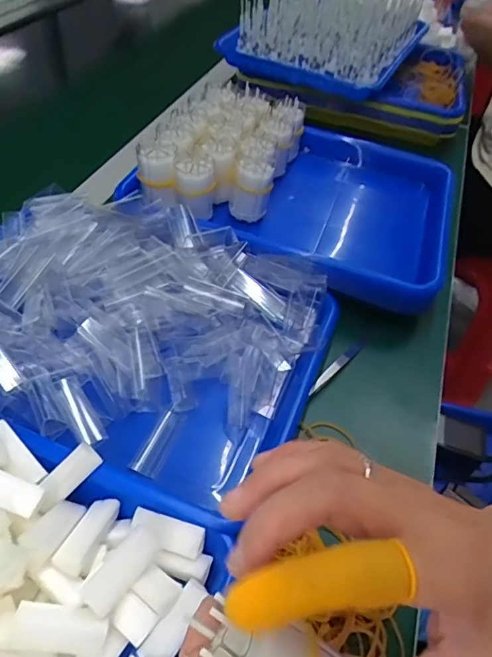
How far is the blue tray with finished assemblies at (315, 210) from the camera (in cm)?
53.6
